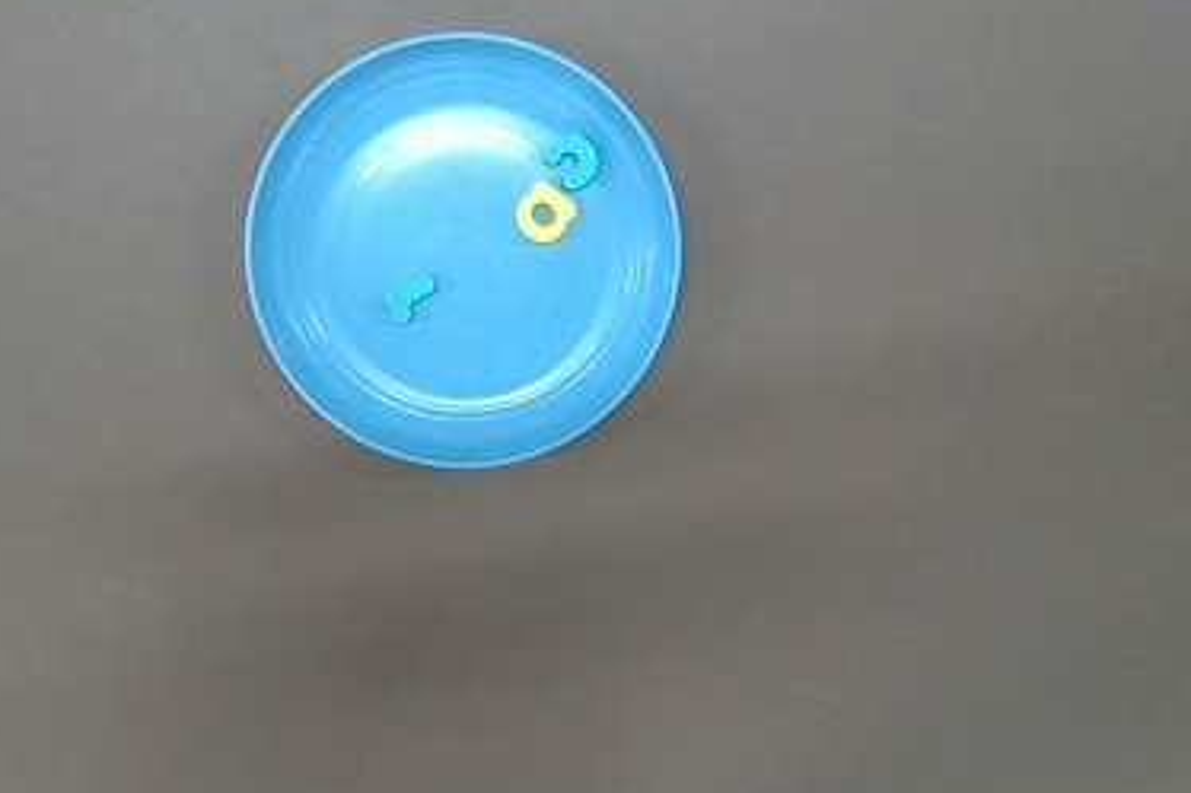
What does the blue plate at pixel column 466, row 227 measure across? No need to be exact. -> 20 centimeters
